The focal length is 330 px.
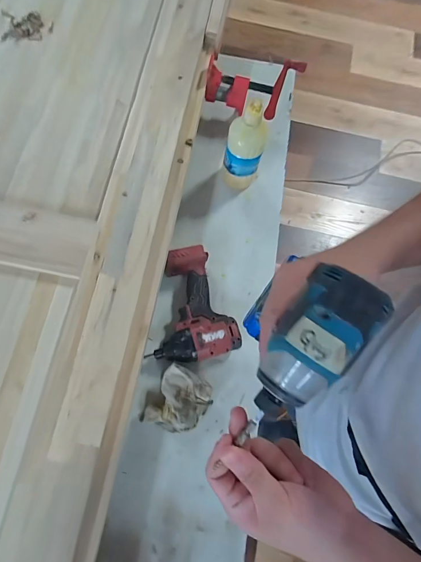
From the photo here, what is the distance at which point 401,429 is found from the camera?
0.301m

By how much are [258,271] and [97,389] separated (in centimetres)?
37.2

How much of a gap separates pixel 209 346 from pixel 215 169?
0.406 m

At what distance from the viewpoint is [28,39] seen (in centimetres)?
67.0

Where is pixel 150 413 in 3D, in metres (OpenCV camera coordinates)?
(-0.102, 0.223, 0.516)

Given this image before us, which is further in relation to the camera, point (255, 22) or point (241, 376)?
point (255, 22)

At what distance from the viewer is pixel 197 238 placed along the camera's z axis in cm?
65.1

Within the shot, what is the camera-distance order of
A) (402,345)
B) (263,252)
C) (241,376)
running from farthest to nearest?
(263,252) → (241,376) → (402,345)

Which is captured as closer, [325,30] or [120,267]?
[120,267]

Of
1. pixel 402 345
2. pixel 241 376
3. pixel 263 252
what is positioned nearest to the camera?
pixel 402 345

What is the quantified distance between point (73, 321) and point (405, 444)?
455 millimetres

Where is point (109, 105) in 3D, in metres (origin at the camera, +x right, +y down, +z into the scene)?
(-0.191, -0.318, 0.625)

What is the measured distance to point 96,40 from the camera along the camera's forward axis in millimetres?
645

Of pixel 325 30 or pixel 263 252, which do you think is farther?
pixel 325 30

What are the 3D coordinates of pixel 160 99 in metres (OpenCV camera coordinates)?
(-0.097, -0.328, 0.631)

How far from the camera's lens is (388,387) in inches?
12.84

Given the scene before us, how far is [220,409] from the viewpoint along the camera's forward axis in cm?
55.0

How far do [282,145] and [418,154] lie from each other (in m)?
1.334

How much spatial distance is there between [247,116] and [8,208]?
421mm

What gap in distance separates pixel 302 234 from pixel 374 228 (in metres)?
1.221

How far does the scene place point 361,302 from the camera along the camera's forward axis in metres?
0.211

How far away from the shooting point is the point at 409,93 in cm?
183.8

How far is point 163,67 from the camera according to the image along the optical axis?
0.650 m
